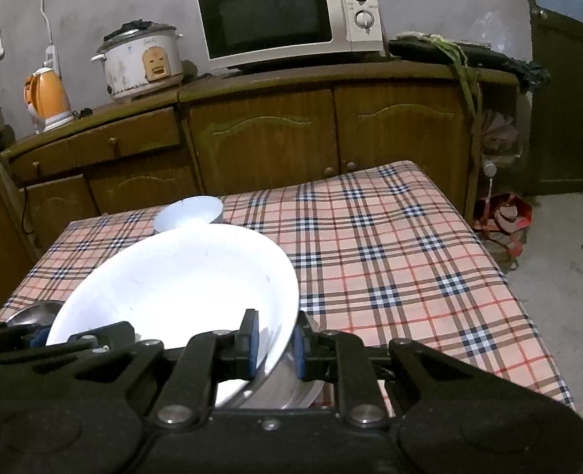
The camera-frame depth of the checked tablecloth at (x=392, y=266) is 48.5 centimetres.
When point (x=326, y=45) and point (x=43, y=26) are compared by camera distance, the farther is point (x=43, y=26).
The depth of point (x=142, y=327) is 19.5 centimetres.
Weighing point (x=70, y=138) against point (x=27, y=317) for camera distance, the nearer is point (x=27, y=317).
